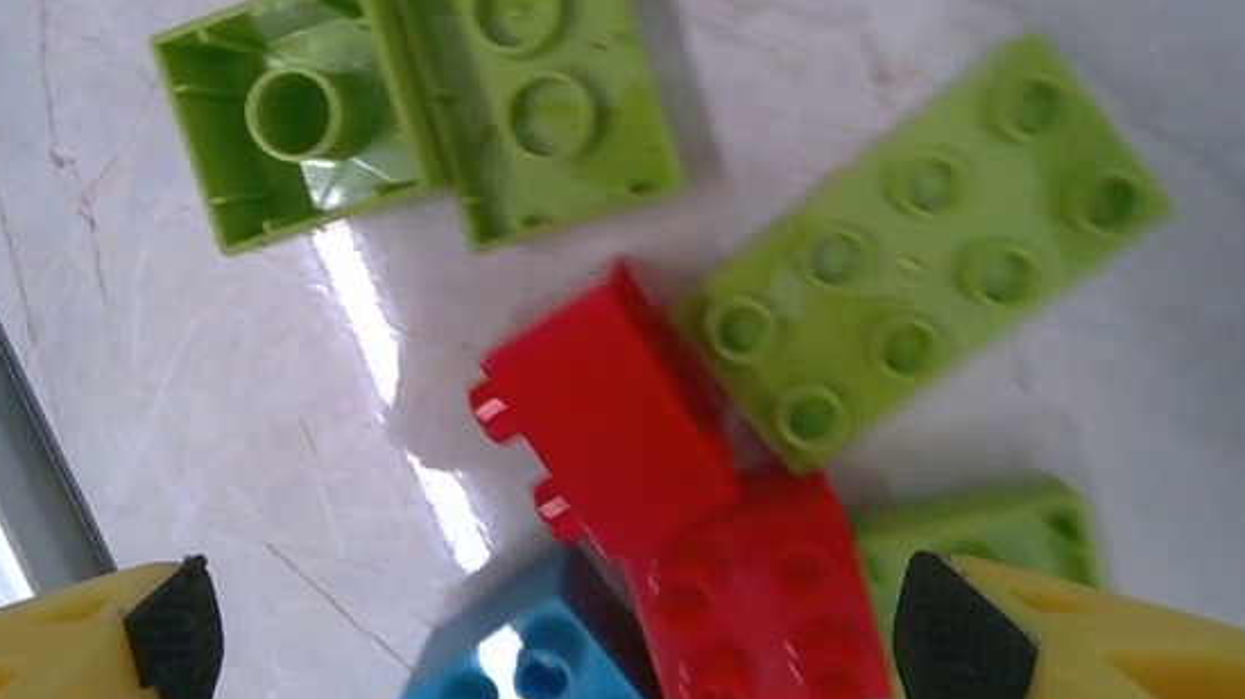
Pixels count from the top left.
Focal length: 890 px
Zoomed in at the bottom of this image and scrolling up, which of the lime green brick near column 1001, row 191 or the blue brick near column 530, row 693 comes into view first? the blue brick
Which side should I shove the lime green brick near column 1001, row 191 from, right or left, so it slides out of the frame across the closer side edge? left
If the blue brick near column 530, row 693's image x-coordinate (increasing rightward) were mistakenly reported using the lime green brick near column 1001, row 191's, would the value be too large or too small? too large
